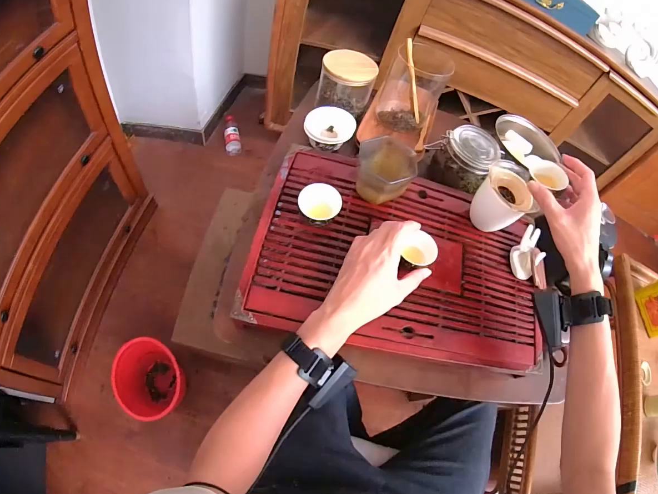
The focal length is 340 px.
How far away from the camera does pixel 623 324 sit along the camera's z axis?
56.7cm

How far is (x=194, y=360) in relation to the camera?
95.7 centimetres

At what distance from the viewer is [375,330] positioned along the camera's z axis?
15.64 inches

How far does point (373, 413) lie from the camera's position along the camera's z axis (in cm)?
96.0

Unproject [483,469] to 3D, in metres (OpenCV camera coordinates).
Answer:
(0.271, 0.407, 0.482)

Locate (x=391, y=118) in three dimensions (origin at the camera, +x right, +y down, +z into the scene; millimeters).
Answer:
(108, -243, 604)

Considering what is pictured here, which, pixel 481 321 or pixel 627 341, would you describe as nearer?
pixel 481 321

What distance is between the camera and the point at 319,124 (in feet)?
1.835

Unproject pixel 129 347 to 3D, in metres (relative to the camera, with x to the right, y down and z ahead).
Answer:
(-0.543, 0.240, 0.768)

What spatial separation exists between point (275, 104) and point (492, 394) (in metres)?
1.162

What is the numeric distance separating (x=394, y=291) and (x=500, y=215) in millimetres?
184

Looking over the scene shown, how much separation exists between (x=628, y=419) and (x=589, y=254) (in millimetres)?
518

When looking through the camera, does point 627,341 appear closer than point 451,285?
No

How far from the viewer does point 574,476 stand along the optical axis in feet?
0.777

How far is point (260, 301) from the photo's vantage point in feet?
1.316

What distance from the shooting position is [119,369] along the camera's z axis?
0.757 meters

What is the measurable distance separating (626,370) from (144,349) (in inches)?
47.22

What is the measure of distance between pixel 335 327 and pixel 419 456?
0.337 m

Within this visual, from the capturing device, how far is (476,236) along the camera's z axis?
492 mm

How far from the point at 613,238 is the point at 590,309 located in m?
0.251
